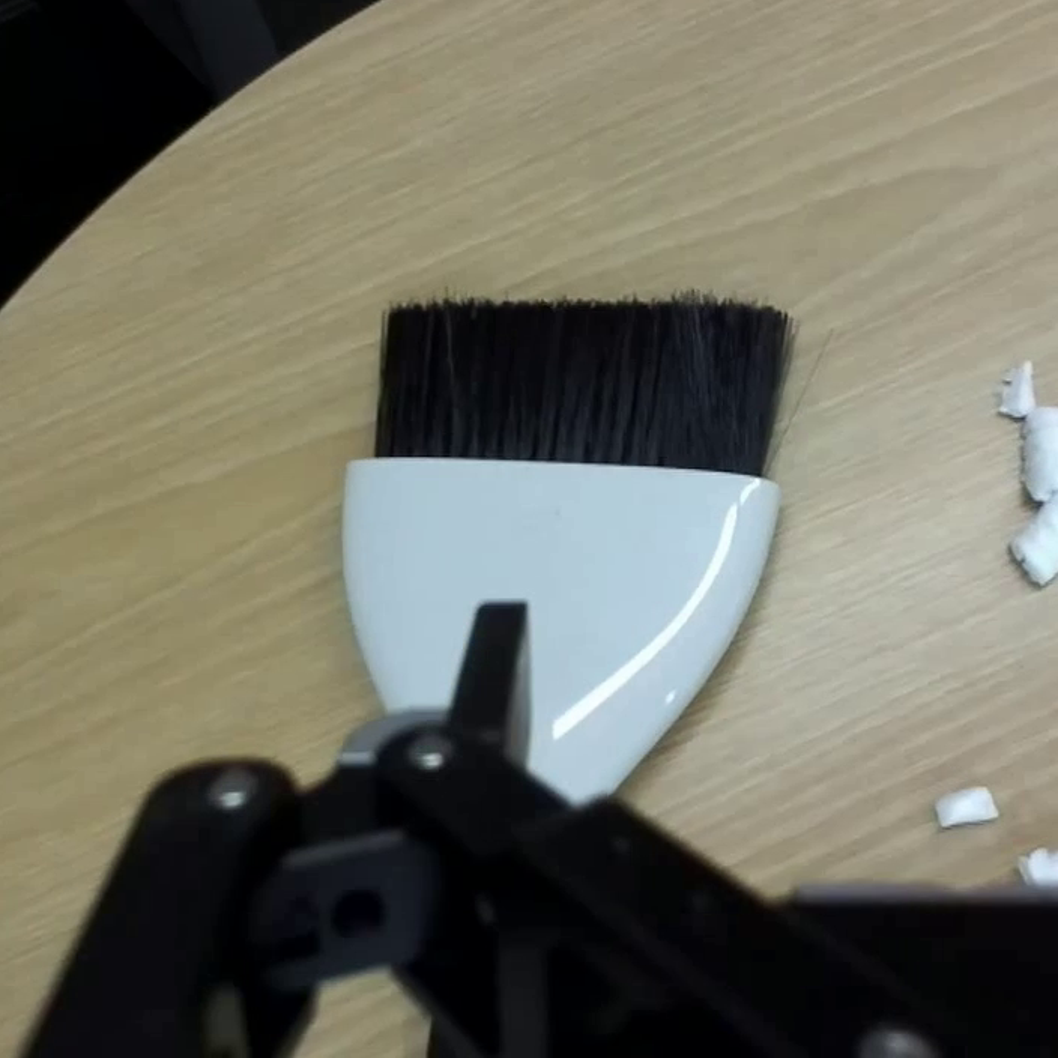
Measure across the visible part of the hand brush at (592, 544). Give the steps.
Physical size ~ 13.8 cm
Edges: (344, 525), (765, 558)
Size in pixels = sqrt((765 - 344)**2 + (558 - 525)**2) = 422 px
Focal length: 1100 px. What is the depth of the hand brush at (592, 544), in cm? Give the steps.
Distance from the camera = focal length * physical size / size in pixels = 1100 * 13.8 / 422 = 36.0 cm
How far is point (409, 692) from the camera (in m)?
0.34
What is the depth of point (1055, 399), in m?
0.36
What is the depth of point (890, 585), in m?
0.35
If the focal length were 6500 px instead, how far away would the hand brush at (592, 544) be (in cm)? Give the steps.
Distance from the camera = focal length * physical size / size in pixels = 6500 * 13.8 / 422 = 212.6 cm
